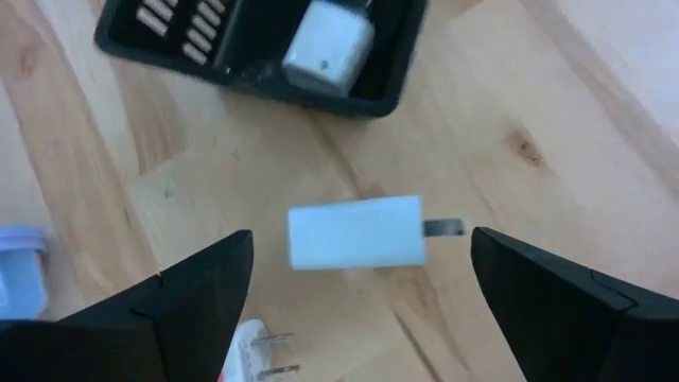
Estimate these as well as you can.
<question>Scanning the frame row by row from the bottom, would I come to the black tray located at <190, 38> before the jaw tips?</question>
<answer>No.</answer>
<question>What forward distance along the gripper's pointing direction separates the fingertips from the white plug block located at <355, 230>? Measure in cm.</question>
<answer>1.0 centimeters.</answer>
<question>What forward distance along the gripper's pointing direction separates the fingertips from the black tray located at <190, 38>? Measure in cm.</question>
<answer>7.2 centimeters.</answer>
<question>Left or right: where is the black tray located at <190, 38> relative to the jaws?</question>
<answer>Left.</answer>
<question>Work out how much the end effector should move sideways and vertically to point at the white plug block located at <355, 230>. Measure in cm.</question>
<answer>Left by 0.4 centimeters, then up by 0.1 centimeters.</answer>
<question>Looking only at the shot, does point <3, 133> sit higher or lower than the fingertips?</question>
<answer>Higher.</answer>
